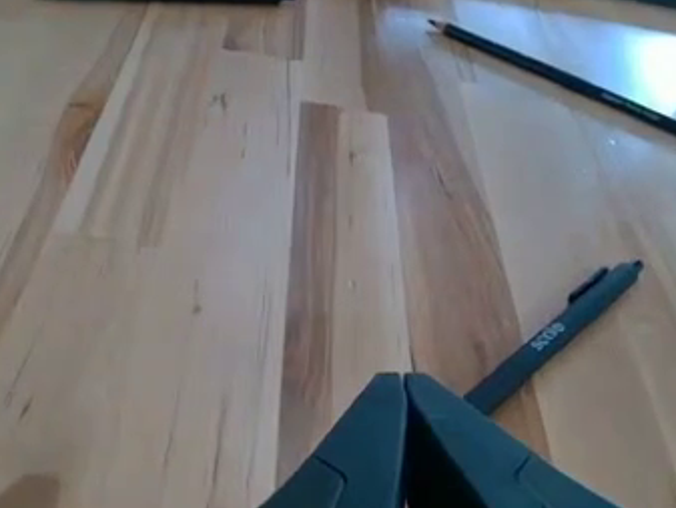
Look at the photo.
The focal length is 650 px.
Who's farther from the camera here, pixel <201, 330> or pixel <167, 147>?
Pixel <167, 147>.
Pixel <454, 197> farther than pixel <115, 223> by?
48 millimetres.
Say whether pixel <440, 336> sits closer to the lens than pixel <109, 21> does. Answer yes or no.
Yes.
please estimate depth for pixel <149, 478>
174 millimetres.
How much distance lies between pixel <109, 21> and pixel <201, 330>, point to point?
210 millimetres.
